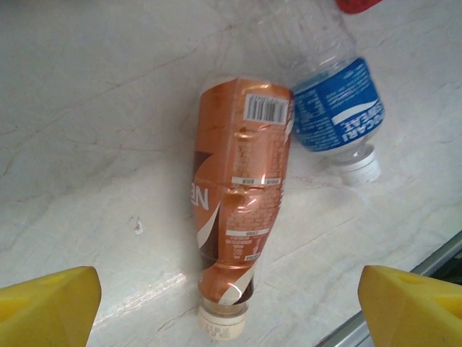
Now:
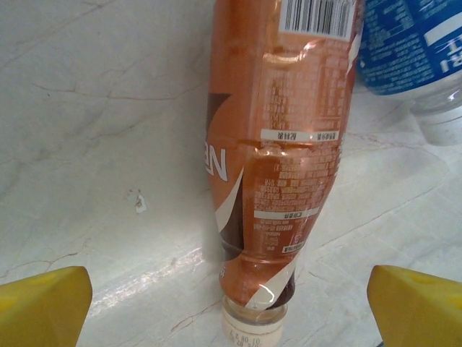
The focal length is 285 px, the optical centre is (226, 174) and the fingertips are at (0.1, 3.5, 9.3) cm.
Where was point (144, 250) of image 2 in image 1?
[139, 264]
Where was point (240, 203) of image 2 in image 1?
[216, 225]
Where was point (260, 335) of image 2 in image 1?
[229, 326]
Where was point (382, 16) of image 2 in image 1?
[307, 104]
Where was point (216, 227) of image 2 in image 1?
[197, 244]
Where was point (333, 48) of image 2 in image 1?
[276, 129]
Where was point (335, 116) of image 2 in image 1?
[277, 169]
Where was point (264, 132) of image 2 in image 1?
[234, 178]
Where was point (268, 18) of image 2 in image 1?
[237, 111]
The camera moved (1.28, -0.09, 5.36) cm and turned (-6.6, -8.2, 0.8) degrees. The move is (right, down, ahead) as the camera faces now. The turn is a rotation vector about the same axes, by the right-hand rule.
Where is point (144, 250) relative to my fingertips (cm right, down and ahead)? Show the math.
Match in image 1: (139, 264)
Lens distortion: small
Without the rotation = (139, 264) rotated by (6.6, 8.2, -0.8) degrees = (185, 228)
Parallax in x = 185 - 144 = 41 px
Pixels from centre = 185 - 226 = -41 px
Depth = (focal length * move right - pixels from centre * move ahead) / parallax = (285 * 1.28 - (-41) * 5.36) / 41 = (364.8 - (-219.76)) / 41 = 584.56 / 41 = 14.3 cm
Right of the camera = (x - centre x) * depth / focal length = (144 - 226) * 14.3 / 285 = -4.1 cm
Down from the camera = (y - centre y) * depth / focal length = (250 - 174) * 14.3 / 285 = 3.8 cm
From the fingertips = (right, down, depth) - fingertips = (-4.1, 3.8, 14.3) - (0.1, 3.5, 9.3) = (-4.2, 0.3, 5.0) cm
Would closing now pinch that exact spot? no
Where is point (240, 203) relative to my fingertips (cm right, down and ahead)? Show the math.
Match in image 1: (216, 225)
Lens distortion: small
Without the rotation = (216, 225) rotated by (6.6, 8.2, -0.8) degrees = (257, 192)
Parallax in x = 257 - 240 = 17 px
Pixels from centre = 257 - 226 = 31 px
Depth = (focal length * move right - pixels from centre * move ahead) / parallax = (285 * 1.28 - 31 * 5.36) / 17 = (364.8 - 166.16) / 17 = 198.64 / 17 = 11.7 cm
Right of the camera = (x - centre x) * depth / focal length = (240 - 226) * 11.7 / 285 = 0.6 cm
Down from the camera = (y - centre y) * depth / focal length = (203 - 174) * 11.7 / 285 = 1.2 cm
From the fingertips = (right, down, depth) - fingertips = (0.6, 1.2, 11.7) - (0.1, 3.5, 9.3) = (0.5, -2.3, 2.4) cm
Would closing now pinch that exact spot? no
